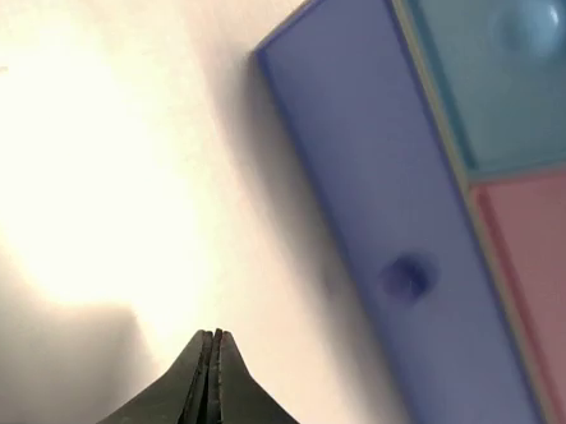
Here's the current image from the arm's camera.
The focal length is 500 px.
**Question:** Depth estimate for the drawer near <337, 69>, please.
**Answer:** 183 mm

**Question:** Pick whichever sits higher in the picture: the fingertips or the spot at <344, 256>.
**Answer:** the spot at <344, 256>

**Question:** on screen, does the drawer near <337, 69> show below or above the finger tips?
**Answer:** above

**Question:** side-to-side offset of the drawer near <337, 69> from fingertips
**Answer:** right 44 mm

